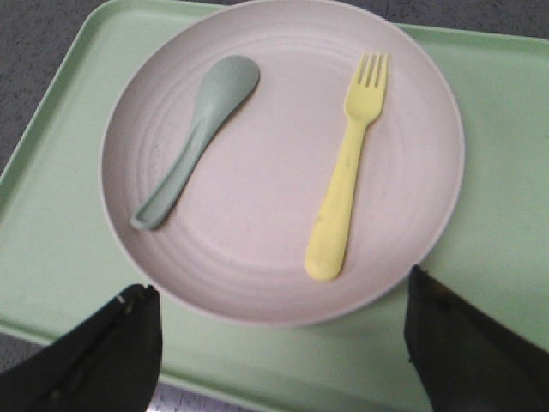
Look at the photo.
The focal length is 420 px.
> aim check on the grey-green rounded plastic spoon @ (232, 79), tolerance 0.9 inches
No.
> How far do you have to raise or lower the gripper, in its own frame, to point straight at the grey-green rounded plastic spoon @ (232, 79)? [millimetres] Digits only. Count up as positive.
43
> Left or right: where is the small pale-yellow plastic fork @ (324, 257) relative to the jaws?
right
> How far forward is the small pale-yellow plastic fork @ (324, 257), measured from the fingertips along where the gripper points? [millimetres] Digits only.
121
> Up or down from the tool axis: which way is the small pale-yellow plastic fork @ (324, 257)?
down
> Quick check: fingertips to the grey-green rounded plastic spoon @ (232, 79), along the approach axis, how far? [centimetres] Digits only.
21
